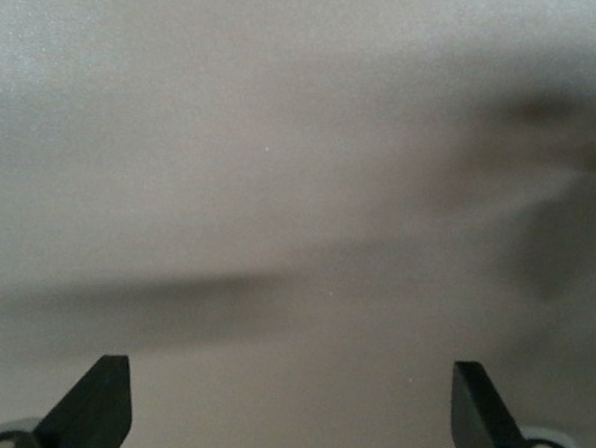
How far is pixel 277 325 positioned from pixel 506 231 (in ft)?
0.371

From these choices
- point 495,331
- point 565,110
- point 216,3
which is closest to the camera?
point 216,3

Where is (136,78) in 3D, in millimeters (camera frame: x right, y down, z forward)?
(-64, -58, 217)

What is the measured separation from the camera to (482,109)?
23.1cm

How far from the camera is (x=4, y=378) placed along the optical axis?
249 mm

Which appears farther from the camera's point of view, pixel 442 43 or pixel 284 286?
pixel 284 286

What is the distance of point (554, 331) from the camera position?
26.4 centimetres

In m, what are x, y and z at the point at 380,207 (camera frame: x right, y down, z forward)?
(0.036, -0.008, 0.240)

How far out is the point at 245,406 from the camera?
0.262 meters

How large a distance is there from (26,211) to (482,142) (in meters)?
0.195

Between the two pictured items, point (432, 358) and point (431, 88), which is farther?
point (432, 358)

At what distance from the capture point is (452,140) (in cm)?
23.4

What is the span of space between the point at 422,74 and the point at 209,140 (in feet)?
0.307

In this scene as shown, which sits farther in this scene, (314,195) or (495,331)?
(495,331)

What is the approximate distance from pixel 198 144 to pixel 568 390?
0.218 metres

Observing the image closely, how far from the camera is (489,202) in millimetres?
243

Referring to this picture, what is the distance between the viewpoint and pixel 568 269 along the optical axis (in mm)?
256

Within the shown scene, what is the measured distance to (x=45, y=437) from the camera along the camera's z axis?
0.120 meters

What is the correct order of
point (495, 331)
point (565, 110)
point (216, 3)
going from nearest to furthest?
point (216, 3)
point (565, 110)
point (495, 331)

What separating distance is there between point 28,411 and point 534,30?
0.277 meters

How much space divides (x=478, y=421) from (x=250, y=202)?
0.449 feet

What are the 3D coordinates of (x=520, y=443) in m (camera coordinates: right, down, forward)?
(0.045, 0.044, 0.112)

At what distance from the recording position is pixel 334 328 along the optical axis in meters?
0.254
